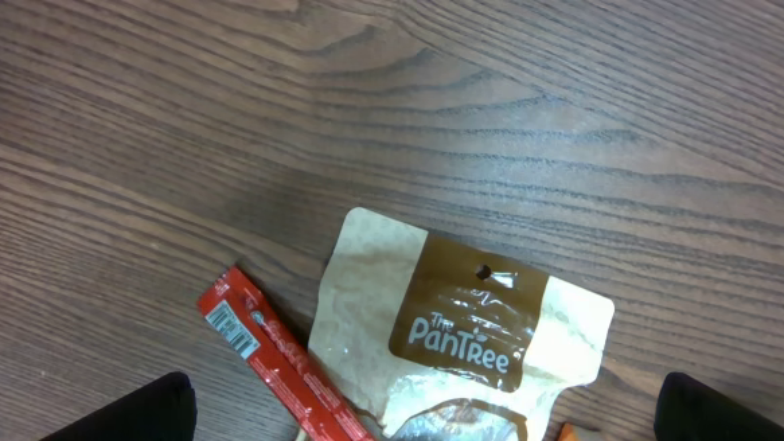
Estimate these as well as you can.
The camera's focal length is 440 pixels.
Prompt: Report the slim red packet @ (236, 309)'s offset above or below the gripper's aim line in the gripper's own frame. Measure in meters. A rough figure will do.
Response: The up/down move of the end effector in its own frame that lines it up with the slim red packet @ (236, 309) is 0.06 meters down.

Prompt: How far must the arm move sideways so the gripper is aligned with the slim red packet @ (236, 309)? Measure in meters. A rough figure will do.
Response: It comes to 0.10 meters left.

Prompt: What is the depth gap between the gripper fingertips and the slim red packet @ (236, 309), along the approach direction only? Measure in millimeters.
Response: The slim red packet @ (236, 309) is 122 millimeters ahead.

